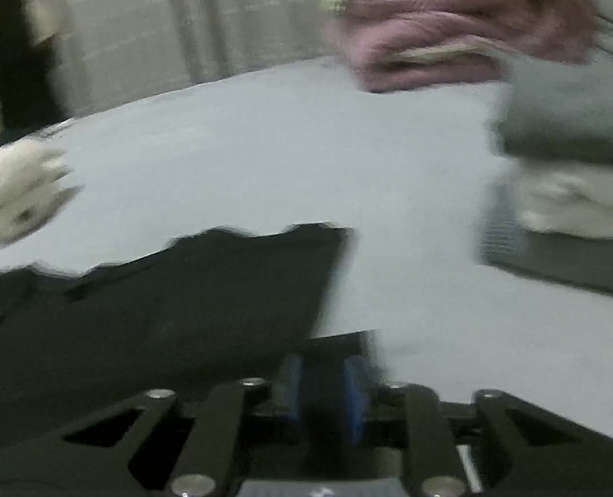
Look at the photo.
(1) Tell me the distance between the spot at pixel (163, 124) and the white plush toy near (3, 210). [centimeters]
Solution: ~44.6 cm.
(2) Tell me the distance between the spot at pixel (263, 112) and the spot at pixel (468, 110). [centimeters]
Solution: ~35.4 cm.
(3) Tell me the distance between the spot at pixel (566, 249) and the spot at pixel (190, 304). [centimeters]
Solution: ~23.1 cm.
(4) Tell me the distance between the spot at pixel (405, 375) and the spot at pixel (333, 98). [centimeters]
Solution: ~62.3 cm.
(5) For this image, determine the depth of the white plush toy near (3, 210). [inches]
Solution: ~18.4 in.
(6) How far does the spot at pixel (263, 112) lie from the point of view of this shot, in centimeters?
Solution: ~72.1 cm.
